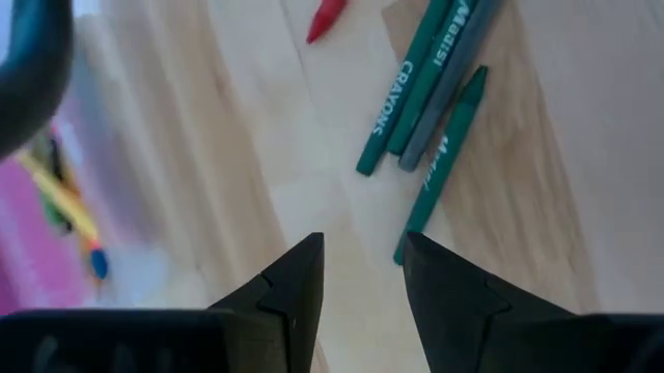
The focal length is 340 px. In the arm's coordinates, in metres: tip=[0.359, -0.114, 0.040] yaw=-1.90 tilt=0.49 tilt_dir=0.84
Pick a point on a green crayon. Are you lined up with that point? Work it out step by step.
Green crayon: at (464, 110)
Going straight down, the gripper lands at: (403, 216)
Gap right in the image ≈ 0.024 m
Gap up in the image ≈ 0.046 m
Image right, in the arm's axes = (cos(yaw), sin(yaw)) = (cos(-1.90), sin(-1.90)) = (-0.323, -0.946)
Image up, in the arm's axes = (-sin(yaw), cos(yaw)) = (0.946, -0.323)
Move = gap right · image right + gap up · image up = 0.024 · (-0.323, -0.946) + 0.046 · (0.946, -0.323) = (0.036, -0.038) m
Goal = tip + move = (0.359, -0.114) + (0.036, -0.038) = (0.395, -0.152) m
Distance to move = √(0.036² + (-0.038)²) = 0.052 m
Lined up (within 0.02 m)? 0.052 ≥ 0.02, so no
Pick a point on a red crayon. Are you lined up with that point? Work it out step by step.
Red crayon: at (324, 17)
Going straight down, the gripper lands at: (403, 216)
Gap right in the image ≈ -0.035 m
Gap up in the image ≈ 0.087 m
Image right, in the arm's axes = (cos(yaw), sin(yaw)) = (cos(-1.90), sin(-1.90)) = (-0.323, -0.946)
Image up, in the arm's axes = (-sin(yaw), cos(yaw)) = (0.946, -0.323)
Move = gap right · image right + gap up · image up = -0.035 · (-0.323, -0.946) + 0.087 · (0.946, -0.323) = (0.094, 0.005) m
Goal = tip + move = (0.359, -0.114) + (0.094, 0.005) = (0.453, -0.109) m
Distance to move = √(0.094² + 0.005²) = 0.094 m
Lined up (within 0.02 m)? 0.094 ≥ 0.02, so no
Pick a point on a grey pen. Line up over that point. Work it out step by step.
Grey pen: at (462, 60)
Going straight down, the gripper lands at: (403, 216)
Gap right in the image ≈ 0.022 m
Gap up in the image ≈ 0.065 m
Image right, in the arm's axes = (cos(yaw), sin(yaw)) = (cos(-1.90), sin(-1.90)) = (-0.323, -0.946)
Image up, in the arm's axes = (-sin(yaw), cos(yaw)) = (0.946, -0.323)
Move = gap right · image right + gap up · image up = 0.022 · (-0.323, -0.946) + 0.065 · (0.946, -0.323) = (0.054, -0.042) m
Goal = tip + move = (0.359, -0.114) + (0.054, -0.042) = (0.413, -0.156) m
Distance to move = √(0.054² + (-0.042)²) = 0.068 m
Lined up before moving (within 0.02 m)? 0.068 ≥ 0.02, so no
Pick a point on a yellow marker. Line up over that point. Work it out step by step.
Yellow marker: at (65, 200)
Going straight down, the gripper lands at: (403, 216)
Gap right in the image ≈ -0.243 m
Gap up in the image ≈ -0.009 m (as if seen from straight overhead; perspective puts the point's pixel above the landing spot)
Image right, in the arm's axes = (cos(yaw), sin(yaw)) = (cos(-1.90), sin(-1.90)) = (-0.323, -0.946)
Image up, in the arm's axes = (-sin(yaw), cos(yaw)) = (0.946, -0.323)
Move = gap right · image right + gap up · image up = -0.243 · (-0.323, -0.946) + (-0.009) · (0.946, -0.323) = (0.070, 0.233) m
Goal = tip + move = (0.359, -0.114) + (0.070, 0.233) = (0.429, 0.119) m
Distance to move = √(0.070² + 0.233²) = 0.243 m
Lined up before moving (within 0.02 m)? 0.243 ≥ 0.02, so no
